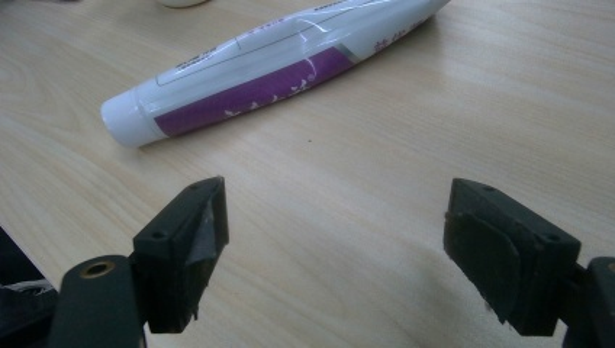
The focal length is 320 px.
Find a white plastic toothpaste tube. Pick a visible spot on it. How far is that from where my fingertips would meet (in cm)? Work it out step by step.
Where the fingertips would meet: at (331, 192), depth ≈ 11.2 cm
White plastic toothpaste tube: at (293, 52), depth ≈ 16.2 cm
Forward = object depth − fingertip depth = 16.2 − 11.2 = 5.0 cm
Right of the fingertips ≈ -1.6 cm
Down from the fingertips ≈ -6.9 cm
Straight-line distance = √(forward² + right² + down²) = √(5.0² + (-1.6)² + (-6.9)²) = 8.7 cm
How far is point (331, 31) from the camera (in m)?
0.160
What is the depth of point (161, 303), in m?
0.065
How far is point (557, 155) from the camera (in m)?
0.136
